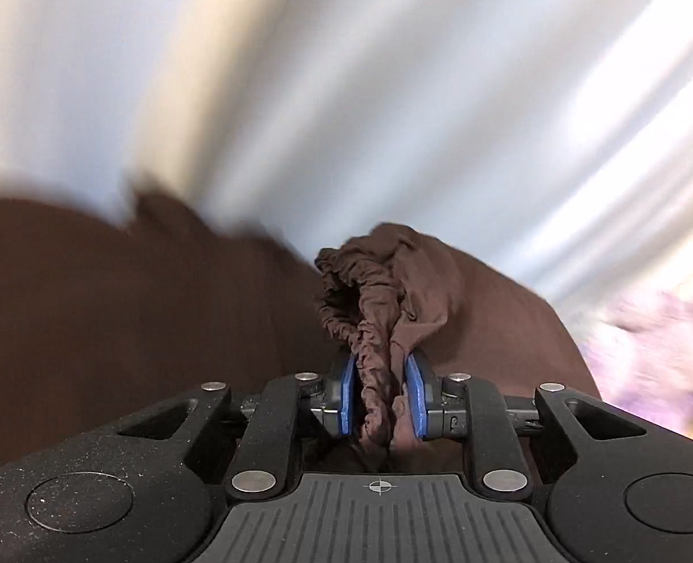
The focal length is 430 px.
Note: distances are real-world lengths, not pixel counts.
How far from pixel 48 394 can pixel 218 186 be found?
0.872 feet

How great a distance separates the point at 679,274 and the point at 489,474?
2.574 feet

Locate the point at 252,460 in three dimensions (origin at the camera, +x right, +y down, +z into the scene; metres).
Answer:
(-0.017, 0.031, 0.069)

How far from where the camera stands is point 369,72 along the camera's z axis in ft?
1.087

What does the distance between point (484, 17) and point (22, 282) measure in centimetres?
39.9

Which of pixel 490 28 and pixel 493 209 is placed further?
pixel 493 209

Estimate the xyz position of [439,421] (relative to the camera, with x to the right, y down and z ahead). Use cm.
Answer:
(2.1, 3.3, 9.4)

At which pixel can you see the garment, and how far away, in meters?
(92, 323), 0.223 meters

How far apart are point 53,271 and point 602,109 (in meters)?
0.537

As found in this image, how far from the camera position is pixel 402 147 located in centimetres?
40.1

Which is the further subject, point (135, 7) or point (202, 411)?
point (135, 7)

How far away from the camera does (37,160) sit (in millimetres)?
307

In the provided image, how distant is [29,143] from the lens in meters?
0.293

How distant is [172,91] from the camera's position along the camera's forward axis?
0.979ft

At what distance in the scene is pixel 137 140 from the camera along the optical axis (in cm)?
32.9

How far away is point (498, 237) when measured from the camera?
52.2 centimetres

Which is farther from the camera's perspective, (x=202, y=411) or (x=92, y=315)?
(x=92, y=315)

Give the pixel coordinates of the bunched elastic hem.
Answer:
[360, 310]

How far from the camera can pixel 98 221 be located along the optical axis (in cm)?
27.0
